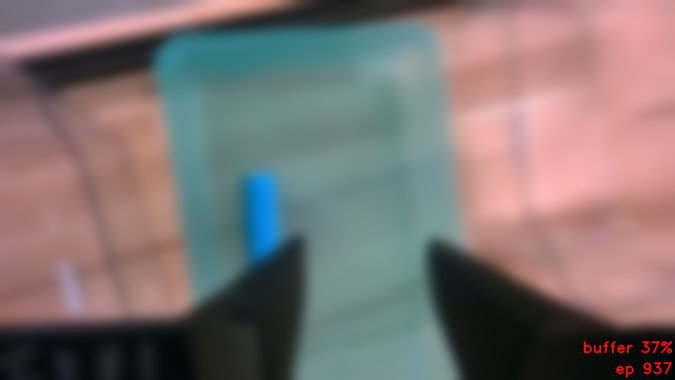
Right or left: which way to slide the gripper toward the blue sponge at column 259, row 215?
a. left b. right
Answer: a
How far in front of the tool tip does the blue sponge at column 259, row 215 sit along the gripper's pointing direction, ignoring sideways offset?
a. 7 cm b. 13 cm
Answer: a
